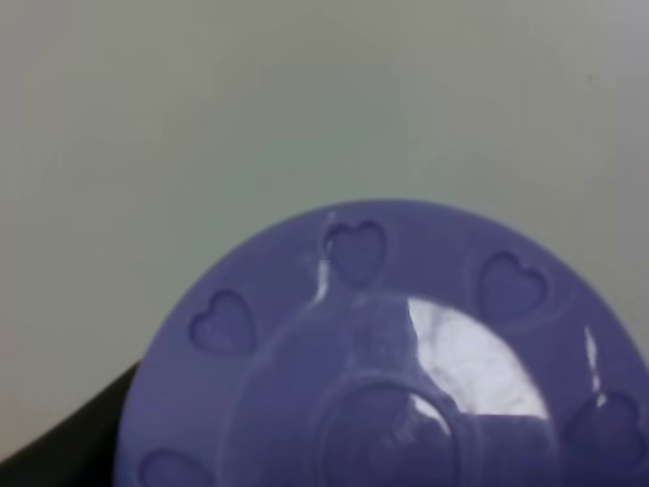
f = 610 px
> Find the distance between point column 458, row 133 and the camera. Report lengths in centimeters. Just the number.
16.7
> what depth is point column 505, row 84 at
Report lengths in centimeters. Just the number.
16.3
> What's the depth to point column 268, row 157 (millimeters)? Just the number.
181
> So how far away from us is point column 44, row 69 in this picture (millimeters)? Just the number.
202
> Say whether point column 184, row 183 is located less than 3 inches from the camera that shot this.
no
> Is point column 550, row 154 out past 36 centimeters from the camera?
no
